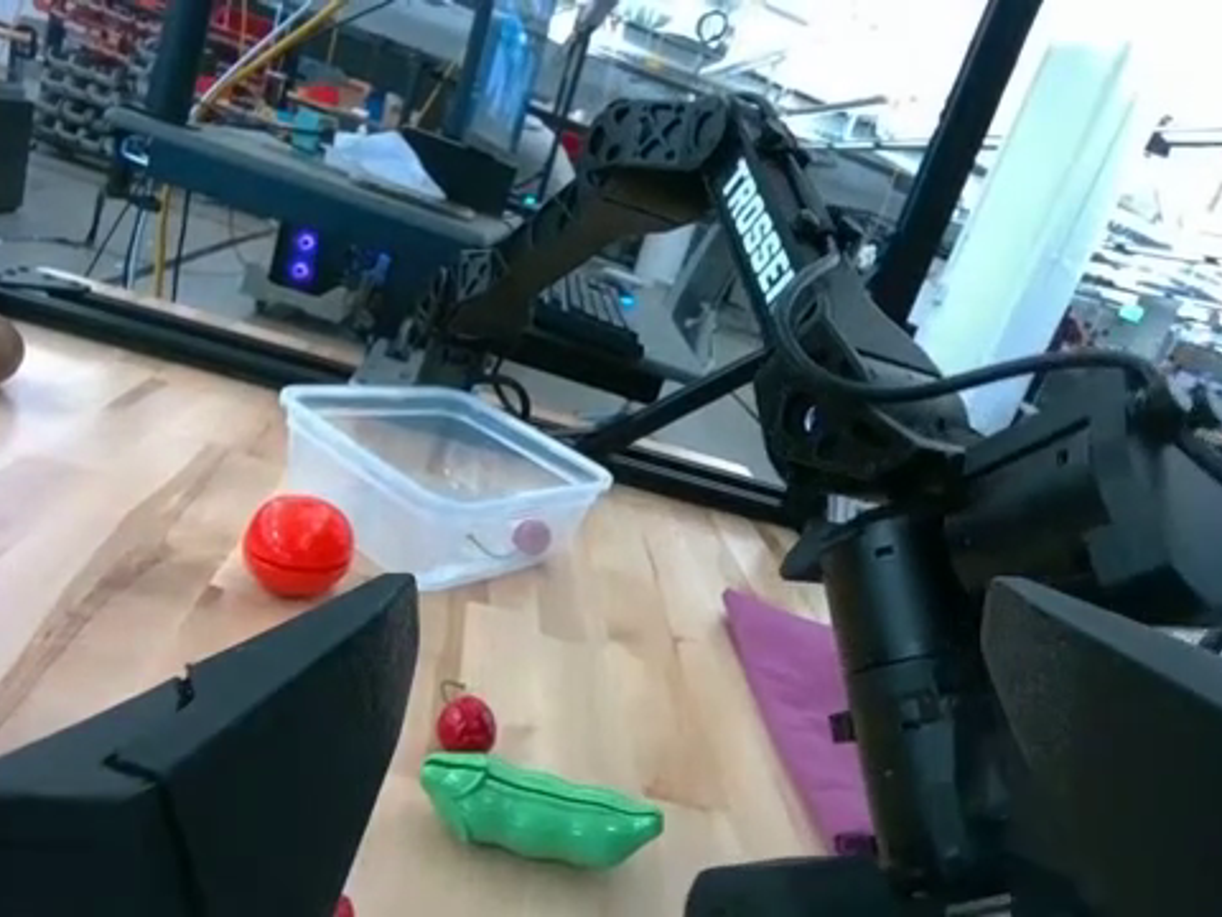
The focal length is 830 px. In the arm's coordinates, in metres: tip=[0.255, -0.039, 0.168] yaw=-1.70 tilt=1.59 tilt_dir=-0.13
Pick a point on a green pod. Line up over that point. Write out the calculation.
Green pod: pixel (540, 808)
Where the gripper would land: below the picture
Error right in the picture ≈ 0.014 m
Error up in the picture ≈ 0.158 m
Picture right, in the arm's axes = (cos(yaw), sin(yaw)) = (cos(-1.70), sin(-1.70)) = (-0.129, -0.992)
Picture up, in the arm's axes = (-sin(yaw), cos(yaw)) = (0.992, -0.129)
Move = error right × picture right + error up × picture up = 0.014 × (-0.129, -0.992) + 0.158 × (0.992, -0.129) = (0.155, -0.034) m
Target = tip + move = (0.255, -0.039) + (0.155, -0.034) = (0.410, -0.073) m
Length of the move = √(0.155² + (-0.034)²) = 0.159 m
Lined up before moving (within 0.02 m)? 0.159 ≥ 0.02, so no
